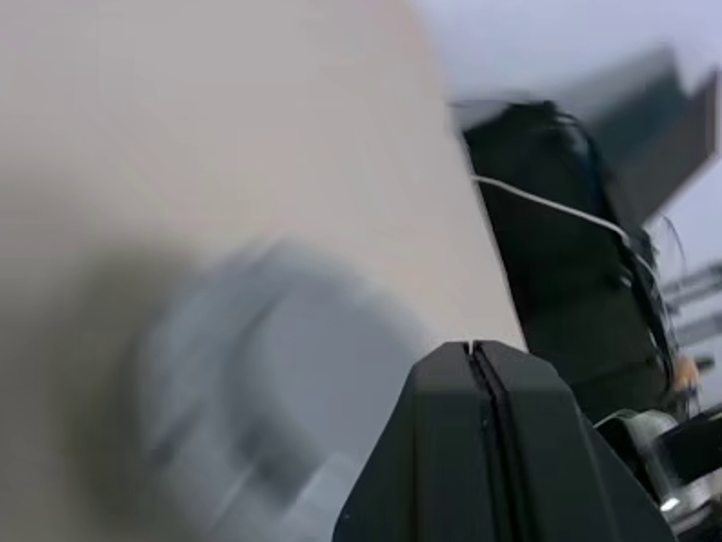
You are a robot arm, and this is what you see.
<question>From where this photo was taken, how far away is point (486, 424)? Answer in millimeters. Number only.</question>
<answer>72</answer>
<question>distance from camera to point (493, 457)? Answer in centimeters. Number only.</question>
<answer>6.8</answer>
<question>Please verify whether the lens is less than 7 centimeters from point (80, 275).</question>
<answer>No.</answer>
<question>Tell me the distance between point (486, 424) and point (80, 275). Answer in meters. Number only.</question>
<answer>0.139</answer>
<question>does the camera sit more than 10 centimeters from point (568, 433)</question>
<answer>No.</answer>
